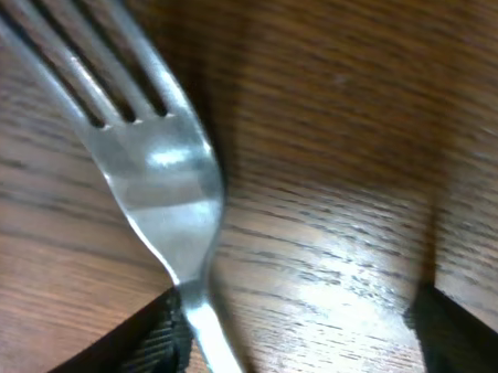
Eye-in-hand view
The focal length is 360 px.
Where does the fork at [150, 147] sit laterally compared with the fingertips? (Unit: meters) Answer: 0.033 left
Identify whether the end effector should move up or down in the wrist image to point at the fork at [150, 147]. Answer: up
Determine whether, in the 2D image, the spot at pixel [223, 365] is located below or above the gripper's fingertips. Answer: below
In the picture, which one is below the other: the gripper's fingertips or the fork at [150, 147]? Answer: the gripper's fingertips
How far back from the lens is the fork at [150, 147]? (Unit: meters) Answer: 0.078
